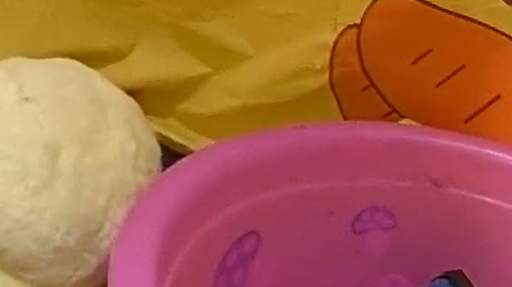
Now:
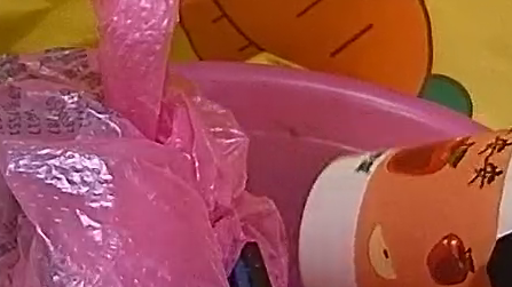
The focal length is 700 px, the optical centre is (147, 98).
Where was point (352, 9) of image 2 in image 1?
[483, 81]
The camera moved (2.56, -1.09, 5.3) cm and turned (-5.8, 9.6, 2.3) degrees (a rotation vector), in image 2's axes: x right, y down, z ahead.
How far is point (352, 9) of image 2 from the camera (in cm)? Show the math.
In image 1: (483, 81)
Lens distortion: too large to triangulate
Depth: about 39.4 cm
